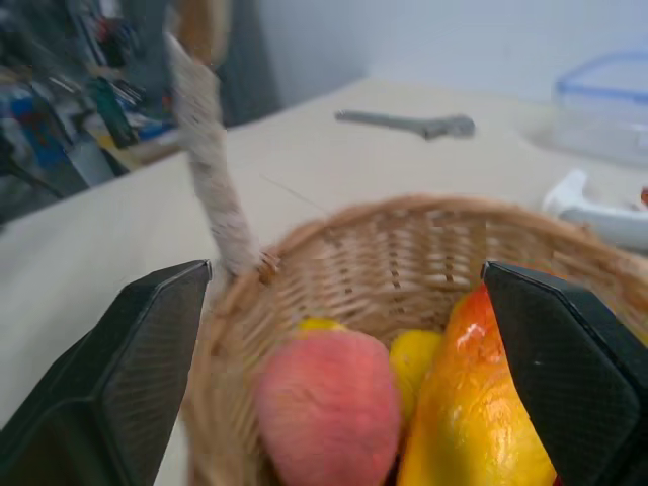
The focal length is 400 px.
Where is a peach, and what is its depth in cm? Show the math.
Position in the image: (327, 411)
Edge pixels: (256, 408), (399, 408)
Size in pixels = 399 − 256 = 143 px
Real size ≈ 5.8 cm
Depth = focal length × real size / size in pixels = 400 × 5.8 / 143 = 16.2 cm
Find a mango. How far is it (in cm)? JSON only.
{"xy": [470, 404], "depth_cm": 15.3}
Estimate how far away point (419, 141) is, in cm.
56.9
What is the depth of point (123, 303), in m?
0.070
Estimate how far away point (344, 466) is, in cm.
14.8
